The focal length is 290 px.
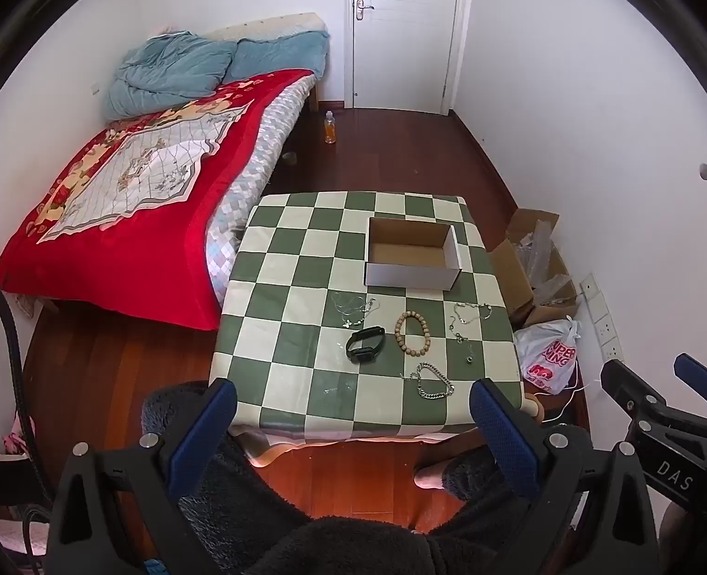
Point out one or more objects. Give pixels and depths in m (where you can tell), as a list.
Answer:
- open carton (532, 265): 1.000 m
- bottle (330, 127): 1.679 m
- empty white cardboard box (411, 254): 0.605 m
- white plastic bag (548, 355): 0.751 m
- thin silver necklace (354, 309)
- black wristband (365, 344): 0.489 m

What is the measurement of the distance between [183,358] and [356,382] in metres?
0.796

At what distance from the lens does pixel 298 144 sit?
69.42 inches

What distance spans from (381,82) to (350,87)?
0.875 feet

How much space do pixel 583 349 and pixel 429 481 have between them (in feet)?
2.451

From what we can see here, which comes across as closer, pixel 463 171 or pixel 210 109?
pixel 210 109

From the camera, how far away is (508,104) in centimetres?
121.8

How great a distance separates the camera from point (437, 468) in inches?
24.34

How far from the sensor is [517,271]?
925mm

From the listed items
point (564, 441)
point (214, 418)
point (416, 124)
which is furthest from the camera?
point (416, 124)

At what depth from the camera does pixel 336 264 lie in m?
0.588

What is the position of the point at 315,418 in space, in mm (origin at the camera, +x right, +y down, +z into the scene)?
(-60, 207, 414)

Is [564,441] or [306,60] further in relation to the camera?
[306,60]

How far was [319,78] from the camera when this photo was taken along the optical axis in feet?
5.316

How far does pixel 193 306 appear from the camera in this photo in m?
0.686

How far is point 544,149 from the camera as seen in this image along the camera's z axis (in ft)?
3.277

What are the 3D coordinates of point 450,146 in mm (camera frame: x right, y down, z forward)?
(707, -1032, 1810)

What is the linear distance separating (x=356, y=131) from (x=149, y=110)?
60.08 inches
